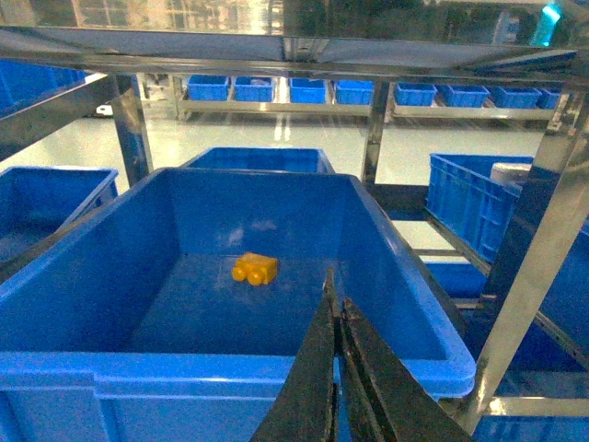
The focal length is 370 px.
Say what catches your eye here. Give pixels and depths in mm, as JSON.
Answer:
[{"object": "yellow block", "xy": [254, 269], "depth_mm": 623}]

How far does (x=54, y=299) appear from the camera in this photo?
0.339 m

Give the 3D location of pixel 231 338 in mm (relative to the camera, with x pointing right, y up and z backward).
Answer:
(-98, -155, -515)

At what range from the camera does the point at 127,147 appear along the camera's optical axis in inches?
40.52

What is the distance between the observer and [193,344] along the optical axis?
49.9cm

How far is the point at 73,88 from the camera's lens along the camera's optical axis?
76.3cm

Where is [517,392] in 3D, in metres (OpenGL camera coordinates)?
(0.262, -0.201, -0.443)

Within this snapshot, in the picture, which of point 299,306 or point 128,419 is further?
point 299,306

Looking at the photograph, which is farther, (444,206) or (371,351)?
(444,206)

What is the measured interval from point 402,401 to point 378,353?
0.012m

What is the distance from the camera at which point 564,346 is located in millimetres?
565

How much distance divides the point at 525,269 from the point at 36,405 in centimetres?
39.5

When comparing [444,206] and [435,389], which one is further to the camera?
[444,206]

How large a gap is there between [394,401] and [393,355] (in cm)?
1.2

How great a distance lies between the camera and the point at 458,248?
91.9cm

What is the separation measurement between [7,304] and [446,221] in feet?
3.057

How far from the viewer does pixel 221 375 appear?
0.217 m

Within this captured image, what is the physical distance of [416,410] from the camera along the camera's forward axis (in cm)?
6.5
